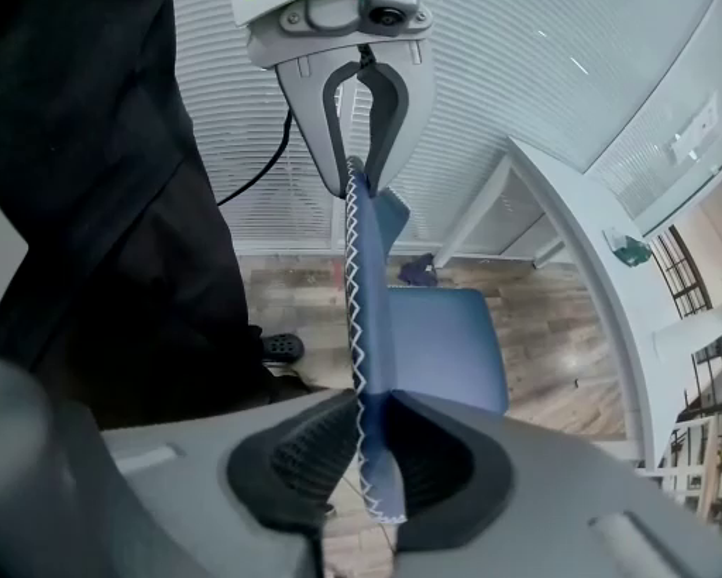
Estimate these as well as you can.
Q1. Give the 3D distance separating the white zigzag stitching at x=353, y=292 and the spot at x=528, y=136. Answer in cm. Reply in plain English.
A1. Measured in 3D, the distance from the white zigzag stitching at x=353, y=292 to the spot at x=528, y=136 is 92.1 cm.

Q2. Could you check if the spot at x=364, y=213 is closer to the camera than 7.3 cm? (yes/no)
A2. No.

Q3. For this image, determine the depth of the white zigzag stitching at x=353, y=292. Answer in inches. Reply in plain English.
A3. Seen from the camera, the white zigzag stitching at x=353, y=292 lies at a depth of 4.7 in.

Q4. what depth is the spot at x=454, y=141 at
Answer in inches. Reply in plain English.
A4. The camera sees the spot at x=454, y=141 at a depth of 23.3 in.

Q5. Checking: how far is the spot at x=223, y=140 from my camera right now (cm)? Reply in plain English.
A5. The range from the camera to the spot at x=223, y=140 is 53.5 cm.

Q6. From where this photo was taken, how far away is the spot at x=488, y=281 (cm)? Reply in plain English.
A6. The spot at x=488, y=281 has a depth from the camera of 119.8 cm.

